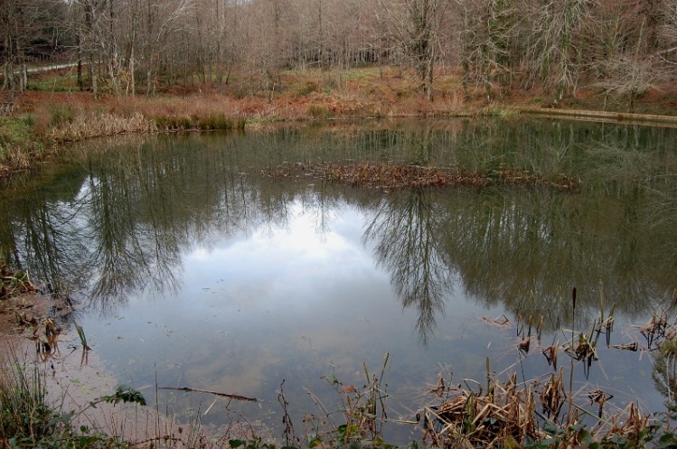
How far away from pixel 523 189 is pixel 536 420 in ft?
28.9

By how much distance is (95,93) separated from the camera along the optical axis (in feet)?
84.9

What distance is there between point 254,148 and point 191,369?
13.8 meters

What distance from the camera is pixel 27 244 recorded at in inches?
334

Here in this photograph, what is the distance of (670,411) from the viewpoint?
388 centimetres

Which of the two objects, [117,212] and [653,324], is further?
[117,212]

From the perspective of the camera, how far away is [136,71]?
36.3 metres

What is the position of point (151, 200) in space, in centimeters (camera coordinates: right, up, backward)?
(-414, 54, -1125)

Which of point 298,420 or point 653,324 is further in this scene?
point 653,324

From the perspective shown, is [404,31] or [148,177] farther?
[404,31]

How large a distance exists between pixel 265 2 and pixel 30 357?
4047cm

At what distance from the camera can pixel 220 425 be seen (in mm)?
3943

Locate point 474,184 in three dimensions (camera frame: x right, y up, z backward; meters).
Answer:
(3.17, 0.93, -12.04)

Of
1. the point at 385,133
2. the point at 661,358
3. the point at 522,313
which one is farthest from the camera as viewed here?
the point at 385,133

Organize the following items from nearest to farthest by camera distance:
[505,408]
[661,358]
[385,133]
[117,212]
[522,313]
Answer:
[505,408] < [661,358] < [522,313] < [117,212] < [385,133]

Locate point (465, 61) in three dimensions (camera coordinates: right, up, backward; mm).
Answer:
(8233, 10517, -33279)

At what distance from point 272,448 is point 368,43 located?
4079 centimetres

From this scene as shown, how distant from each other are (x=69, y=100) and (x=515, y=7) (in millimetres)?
26467

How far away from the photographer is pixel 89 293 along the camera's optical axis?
6.64m

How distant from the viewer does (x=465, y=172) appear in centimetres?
1316

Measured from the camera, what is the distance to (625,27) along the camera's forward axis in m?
29.9

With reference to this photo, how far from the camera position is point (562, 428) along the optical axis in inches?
132

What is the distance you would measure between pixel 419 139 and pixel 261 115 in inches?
405
